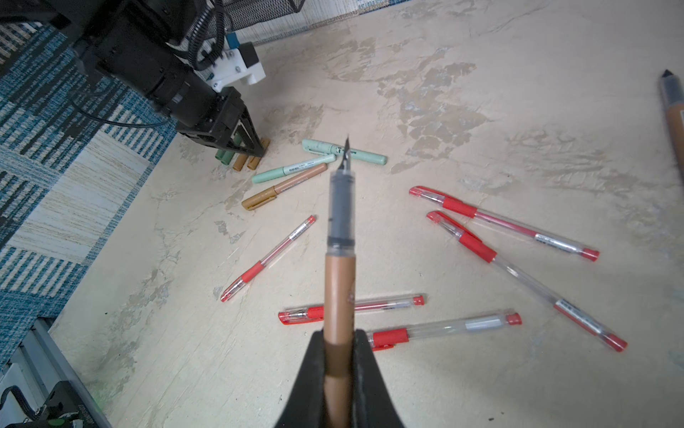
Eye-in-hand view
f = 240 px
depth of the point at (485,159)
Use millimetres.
~247 millimetres.
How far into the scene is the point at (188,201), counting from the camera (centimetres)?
~43.9 centimetres.
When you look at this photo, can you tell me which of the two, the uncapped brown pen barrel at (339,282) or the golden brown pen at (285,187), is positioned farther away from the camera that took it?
The golden brown pen.
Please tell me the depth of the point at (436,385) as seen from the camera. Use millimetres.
~186 millimetres.
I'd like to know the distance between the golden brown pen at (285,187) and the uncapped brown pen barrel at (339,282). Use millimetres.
~274 millimetres.
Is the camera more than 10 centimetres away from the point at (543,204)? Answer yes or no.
Yes.
